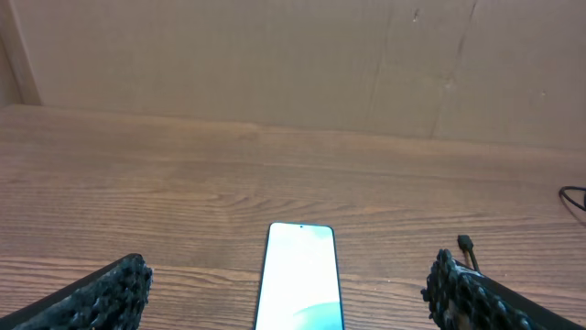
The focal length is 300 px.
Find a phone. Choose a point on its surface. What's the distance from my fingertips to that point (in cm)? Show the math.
Where the fingertips would meet: pixel (290, 271), depth ≈ 9.5 cm
Phone: pixel (299, 294), depth ≈ 26.9 cm
Forward = object depth - fingertip depth = 26.9 - 9.5 = 17.4 cm
Right of the fingertips ≈ 0.6 cm
Down from the fingertips ≈ 8.3 cm
Distance = √(forward² + right² + down²) = √(17.4² + 0.6² + 8.3²) = 19.3 cm
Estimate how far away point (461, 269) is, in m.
0.08
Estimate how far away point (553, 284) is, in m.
0.32
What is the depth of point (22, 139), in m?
0.48
